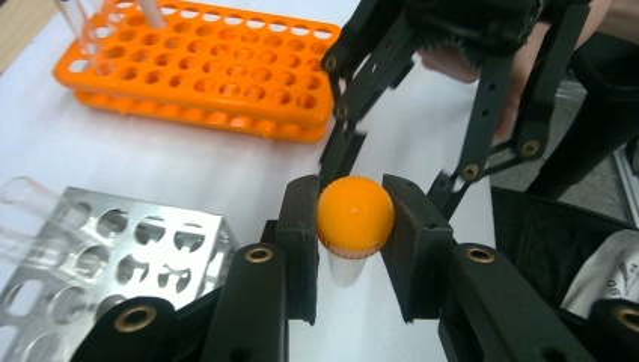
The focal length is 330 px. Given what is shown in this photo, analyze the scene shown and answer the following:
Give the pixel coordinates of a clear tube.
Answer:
(23,196)

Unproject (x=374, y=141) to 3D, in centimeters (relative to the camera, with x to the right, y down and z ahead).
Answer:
(5.4, -3.9, 32.1)

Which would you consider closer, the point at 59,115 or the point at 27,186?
the point at 27,186

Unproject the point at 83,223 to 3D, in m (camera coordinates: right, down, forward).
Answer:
(-0.140, 0.025, 0.192)

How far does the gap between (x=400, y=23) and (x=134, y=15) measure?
29.7 cm

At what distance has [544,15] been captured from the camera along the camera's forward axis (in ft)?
0.39

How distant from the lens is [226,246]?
0.22 m

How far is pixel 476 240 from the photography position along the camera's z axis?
0.28 m

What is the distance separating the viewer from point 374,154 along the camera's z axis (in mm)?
314

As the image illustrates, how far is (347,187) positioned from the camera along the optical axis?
82 millimetres

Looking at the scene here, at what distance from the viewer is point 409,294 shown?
0.08 meters

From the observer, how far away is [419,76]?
0.36 m

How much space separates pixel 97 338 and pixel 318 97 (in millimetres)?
250

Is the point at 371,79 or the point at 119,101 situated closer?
the point at 371,79

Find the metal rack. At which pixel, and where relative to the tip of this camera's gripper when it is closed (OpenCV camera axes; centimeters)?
(136, 249), offset (-11.4, 3.1, 7.2)

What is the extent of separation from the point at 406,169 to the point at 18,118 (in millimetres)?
373

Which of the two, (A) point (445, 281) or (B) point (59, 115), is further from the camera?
(B) point (59, 115)

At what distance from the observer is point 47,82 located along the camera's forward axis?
333mm

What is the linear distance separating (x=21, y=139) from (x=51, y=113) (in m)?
0.03
